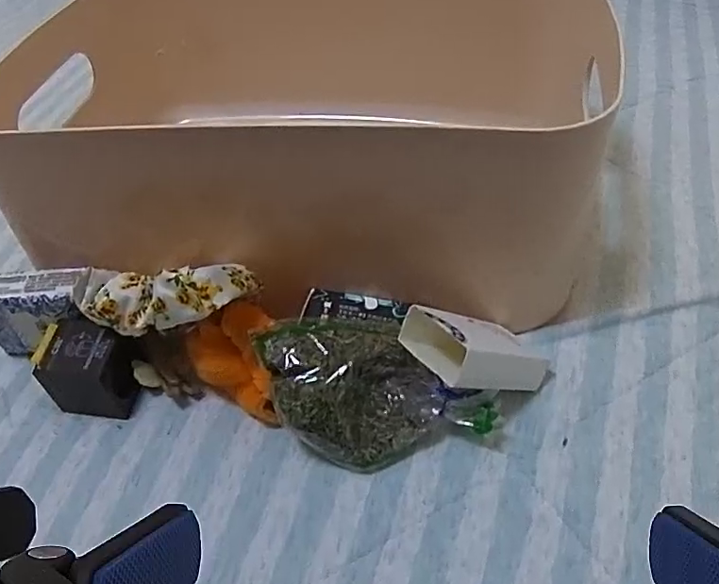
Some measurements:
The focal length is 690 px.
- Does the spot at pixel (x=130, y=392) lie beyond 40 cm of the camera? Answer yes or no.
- no
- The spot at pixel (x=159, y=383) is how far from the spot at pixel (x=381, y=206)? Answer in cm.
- 12.8 cm
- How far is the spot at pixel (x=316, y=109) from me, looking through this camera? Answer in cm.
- 45.4 cm
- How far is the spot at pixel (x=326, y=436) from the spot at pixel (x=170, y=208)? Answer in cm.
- 11.2 cm
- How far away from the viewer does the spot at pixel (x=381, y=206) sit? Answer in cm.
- 25.9 cm
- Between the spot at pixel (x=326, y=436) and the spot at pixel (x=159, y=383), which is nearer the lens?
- the spot at pixel (x=326, y=436)
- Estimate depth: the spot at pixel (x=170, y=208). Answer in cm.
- 28.3 cm
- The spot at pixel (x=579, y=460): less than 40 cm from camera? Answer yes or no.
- yes
